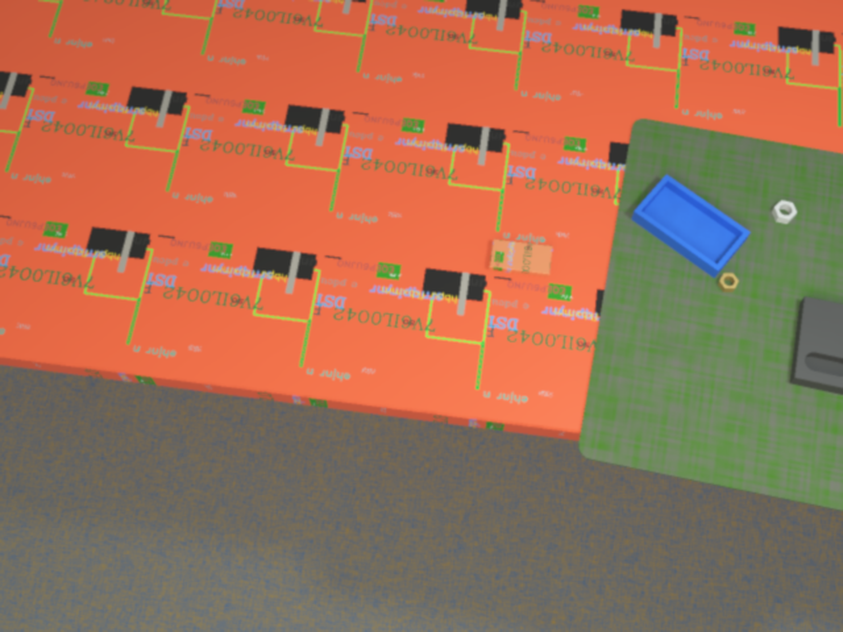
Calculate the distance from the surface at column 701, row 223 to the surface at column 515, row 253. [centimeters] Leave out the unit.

19

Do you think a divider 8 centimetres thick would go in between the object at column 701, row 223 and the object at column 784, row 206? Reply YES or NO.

NO

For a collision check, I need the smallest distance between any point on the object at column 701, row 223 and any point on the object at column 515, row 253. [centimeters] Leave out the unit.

9

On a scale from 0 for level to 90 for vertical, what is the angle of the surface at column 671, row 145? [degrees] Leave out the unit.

0

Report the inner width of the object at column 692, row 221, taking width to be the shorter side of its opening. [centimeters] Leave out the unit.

4

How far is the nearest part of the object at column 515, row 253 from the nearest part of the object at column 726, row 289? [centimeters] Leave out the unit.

16

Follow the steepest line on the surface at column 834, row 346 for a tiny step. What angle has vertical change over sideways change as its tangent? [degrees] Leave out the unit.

0

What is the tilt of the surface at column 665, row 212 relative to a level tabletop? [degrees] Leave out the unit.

0

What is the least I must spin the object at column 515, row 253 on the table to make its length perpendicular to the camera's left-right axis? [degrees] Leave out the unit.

81

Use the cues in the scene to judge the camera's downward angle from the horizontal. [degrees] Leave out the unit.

67

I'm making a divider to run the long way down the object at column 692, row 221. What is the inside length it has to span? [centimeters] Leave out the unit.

9

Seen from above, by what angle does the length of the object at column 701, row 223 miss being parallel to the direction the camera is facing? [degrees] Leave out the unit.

48

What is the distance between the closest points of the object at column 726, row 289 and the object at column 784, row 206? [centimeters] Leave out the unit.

8

